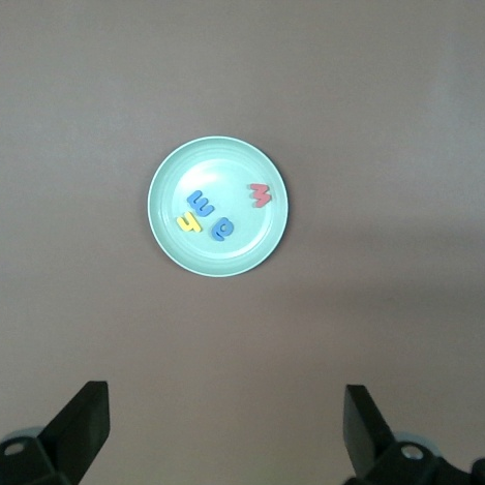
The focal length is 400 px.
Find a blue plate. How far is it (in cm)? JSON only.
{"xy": [218, 201], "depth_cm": 58.4}
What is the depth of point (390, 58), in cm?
56.0
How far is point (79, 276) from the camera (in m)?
0.61
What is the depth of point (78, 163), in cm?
58.2
